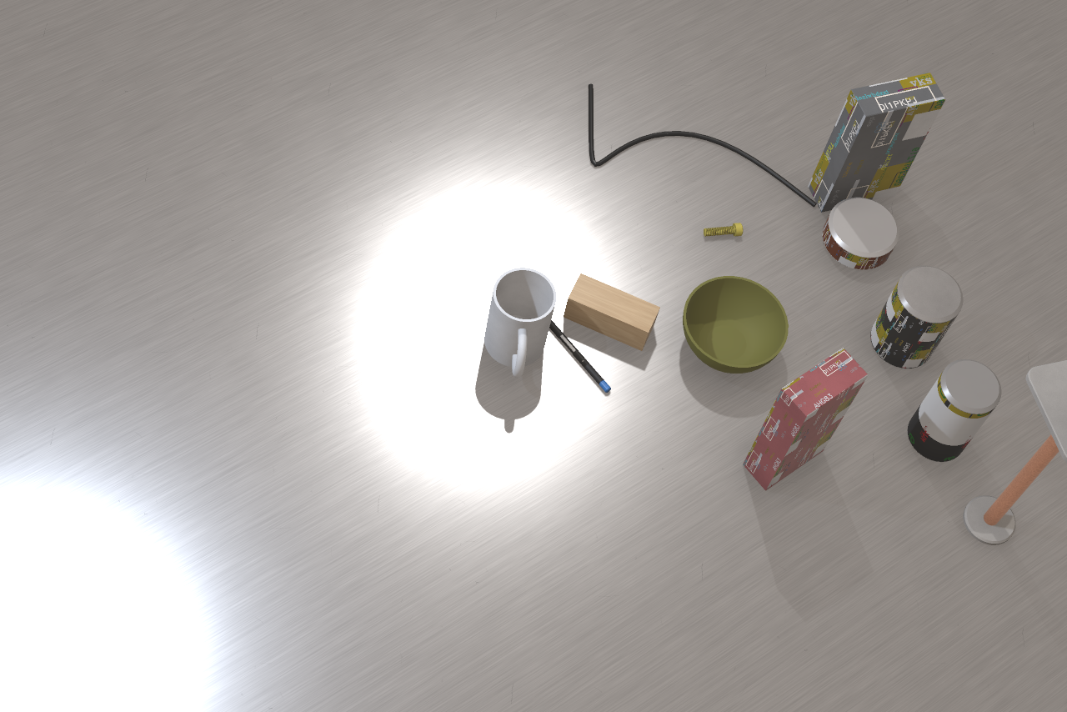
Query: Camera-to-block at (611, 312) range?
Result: 6.2 ft
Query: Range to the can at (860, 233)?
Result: 6.5 ft
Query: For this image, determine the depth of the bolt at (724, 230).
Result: 6.5 ft
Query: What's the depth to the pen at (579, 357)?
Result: 6.2 ft
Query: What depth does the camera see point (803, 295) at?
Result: 6.5 ft
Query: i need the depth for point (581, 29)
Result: 7.0 ft
